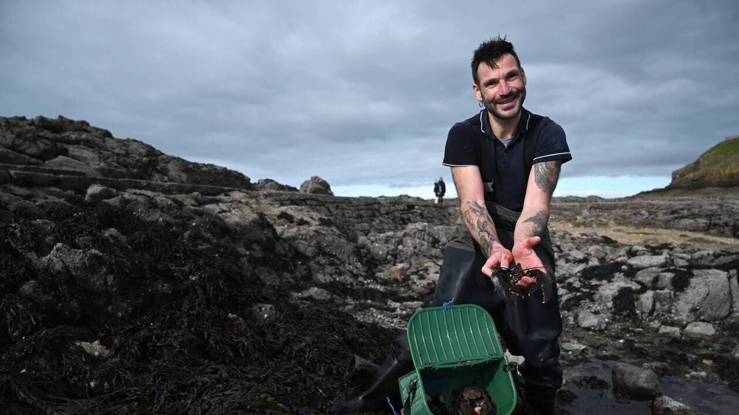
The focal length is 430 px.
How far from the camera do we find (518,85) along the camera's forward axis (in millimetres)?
2639

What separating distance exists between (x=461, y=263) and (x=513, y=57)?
132 centimetres

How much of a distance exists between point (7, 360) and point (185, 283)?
198 centimetres

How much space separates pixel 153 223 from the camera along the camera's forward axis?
721 centimetres

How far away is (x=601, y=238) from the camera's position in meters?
12.2

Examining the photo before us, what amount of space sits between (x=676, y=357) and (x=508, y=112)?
4.49 metres

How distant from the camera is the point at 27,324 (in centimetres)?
396

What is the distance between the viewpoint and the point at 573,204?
17672 millimetres

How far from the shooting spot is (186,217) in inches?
304

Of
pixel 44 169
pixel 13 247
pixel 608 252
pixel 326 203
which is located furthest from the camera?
pixel 326 203

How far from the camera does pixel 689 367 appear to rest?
16.1ft

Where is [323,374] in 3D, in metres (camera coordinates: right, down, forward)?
(-0.43, 1.55, 4.02)

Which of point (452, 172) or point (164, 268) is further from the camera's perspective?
point (164, 268)

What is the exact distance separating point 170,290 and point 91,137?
906cm

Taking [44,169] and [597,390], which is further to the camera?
[44,169]

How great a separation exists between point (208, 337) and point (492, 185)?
319cm

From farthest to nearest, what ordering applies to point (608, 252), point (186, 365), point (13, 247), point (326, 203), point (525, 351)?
point (326, 203) > point (608, 252) > point (13, 247) > point (186, 365) > point (525, 351)

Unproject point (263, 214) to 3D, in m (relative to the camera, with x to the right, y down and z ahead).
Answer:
(-2.54, 0.18, 10.36)

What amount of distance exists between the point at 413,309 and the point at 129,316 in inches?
164

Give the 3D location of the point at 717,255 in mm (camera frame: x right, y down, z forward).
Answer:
(6701, 933, 8336)

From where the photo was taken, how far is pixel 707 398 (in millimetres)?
4156

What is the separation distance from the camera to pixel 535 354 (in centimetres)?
263

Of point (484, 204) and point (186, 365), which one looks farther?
point (186, 365)
